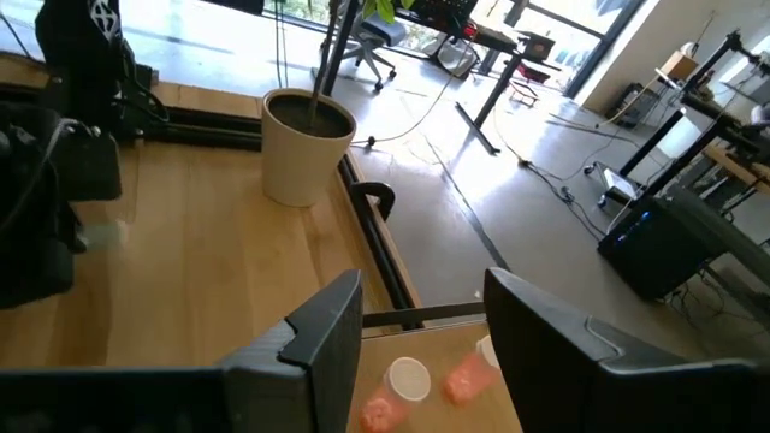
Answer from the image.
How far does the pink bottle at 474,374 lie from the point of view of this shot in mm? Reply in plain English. It's roughly 278 millimeters from the lens.
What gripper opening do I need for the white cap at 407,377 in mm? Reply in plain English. Around 26 millimeters across.
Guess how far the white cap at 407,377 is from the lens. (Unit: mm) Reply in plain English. It's about 229 millimeters away.
